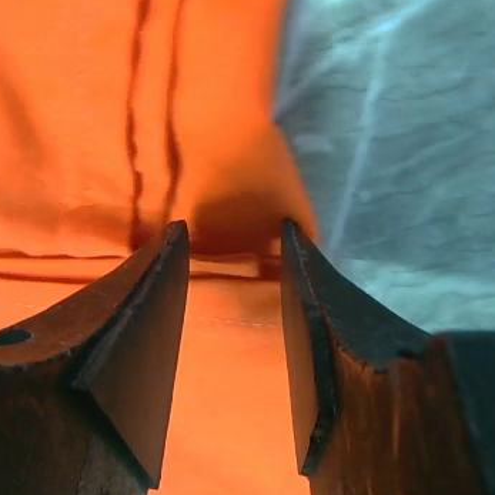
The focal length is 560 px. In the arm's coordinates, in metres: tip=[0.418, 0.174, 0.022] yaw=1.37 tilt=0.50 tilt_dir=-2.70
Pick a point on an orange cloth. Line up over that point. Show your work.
Orange cloth: at (33, 14)
Going straight down, the gripper lands at: (234, 231)
Error right in the picture ≈ -0.050 m
Error up in the picture ≈ 0.055 m
Picture right, in the arm's axes = (cos(yaw), sin(yaw)) = (cos(1.37), sin(1.37)) = (0.199, 0.980)
Picture up, in the arm's axes = (-sin(yaw), cos(yaw)) = (-0.980, 0.199)
Move = error right × picture right + error up × picture up = -0.050 × (0.199, 0.980) + 0.055 × (-0.980, 0.199) = (-0.064, -0.038) m
Target = tip + move = (0.418, 0.174) + (-0.064, -0.038) = (0.354, 0.136) m
Length of the move = √((-0.064)² + (-0.038)²) = 0.074 m
Lined up before moving (within 0.02 m)? 0.074 ≥ 0.02, so no
